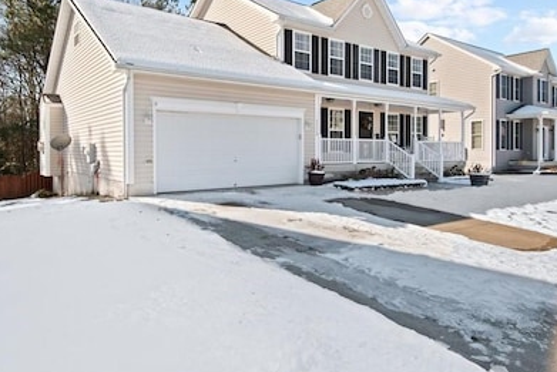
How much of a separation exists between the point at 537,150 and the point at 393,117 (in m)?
13.0

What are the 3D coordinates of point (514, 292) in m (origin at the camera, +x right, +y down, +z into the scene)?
(2.77, 1.23, 5.23)

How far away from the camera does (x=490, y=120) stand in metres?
24.9

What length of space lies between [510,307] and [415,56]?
1766cm

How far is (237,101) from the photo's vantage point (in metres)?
12.3

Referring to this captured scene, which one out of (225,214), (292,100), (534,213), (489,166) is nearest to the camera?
(225,214)

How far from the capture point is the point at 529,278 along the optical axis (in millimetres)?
5789

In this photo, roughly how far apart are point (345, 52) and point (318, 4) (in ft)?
10.3

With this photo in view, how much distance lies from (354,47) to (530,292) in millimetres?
14412

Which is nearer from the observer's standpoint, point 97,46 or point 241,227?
point 241,227

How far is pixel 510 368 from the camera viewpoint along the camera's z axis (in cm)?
358

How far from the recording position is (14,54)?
19539 mm

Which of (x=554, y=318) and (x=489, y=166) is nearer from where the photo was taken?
(x=554, y=318)

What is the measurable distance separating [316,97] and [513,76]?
60.1 feet

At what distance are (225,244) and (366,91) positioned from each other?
11165mm

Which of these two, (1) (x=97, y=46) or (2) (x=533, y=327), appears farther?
(1) (x=97, y=46)

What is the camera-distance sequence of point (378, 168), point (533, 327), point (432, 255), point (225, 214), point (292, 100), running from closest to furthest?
1. point (533, 327)
2. point (432, 255)
3. point (225, 214)
4. point (292, 100)
5. point (378, 168)

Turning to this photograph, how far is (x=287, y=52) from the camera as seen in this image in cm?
1569

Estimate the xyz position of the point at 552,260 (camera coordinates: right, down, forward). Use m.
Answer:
(4.14, 1.10, 6.73)

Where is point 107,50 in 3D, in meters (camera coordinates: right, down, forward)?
(-4.38, -3.48, 10.61)

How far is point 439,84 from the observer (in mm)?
27063

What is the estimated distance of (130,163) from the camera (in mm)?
10523

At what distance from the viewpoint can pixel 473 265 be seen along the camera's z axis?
6.16 metres
